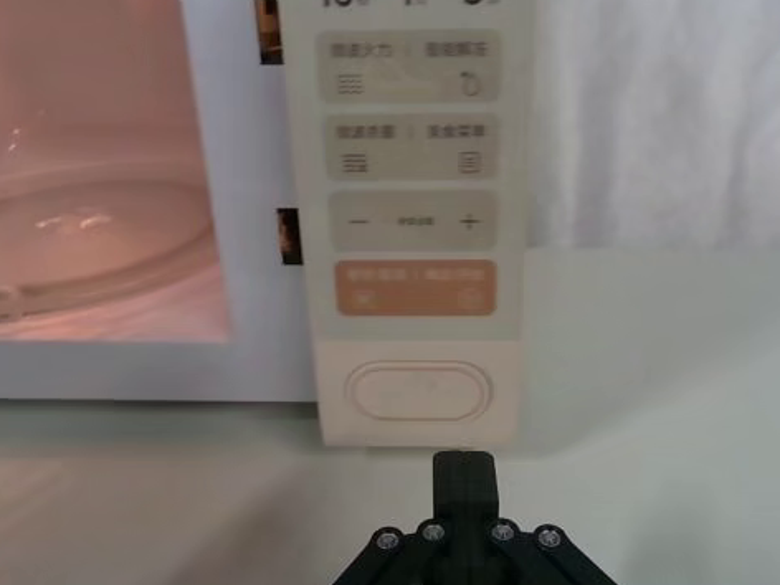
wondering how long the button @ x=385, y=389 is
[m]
0.06

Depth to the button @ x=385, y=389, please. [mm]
259

